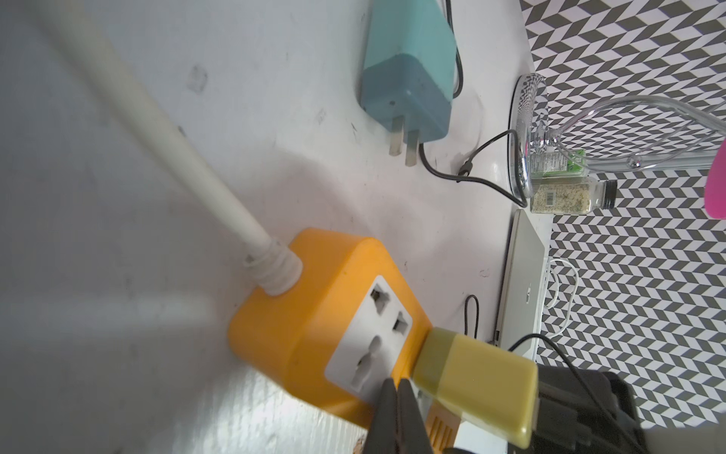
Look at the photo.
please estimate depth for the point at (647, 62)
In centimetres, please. 41.5
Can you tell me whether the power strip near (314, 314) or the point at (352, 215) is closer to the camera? power strip near (314, 314)
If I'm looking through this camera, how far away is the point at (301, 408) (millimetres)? 111
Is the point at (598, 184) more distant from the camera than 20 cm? yes
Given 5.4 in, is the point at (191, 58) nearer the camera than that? yes
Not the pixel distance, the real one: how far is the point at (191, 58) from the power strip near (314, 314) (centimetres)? 7.6
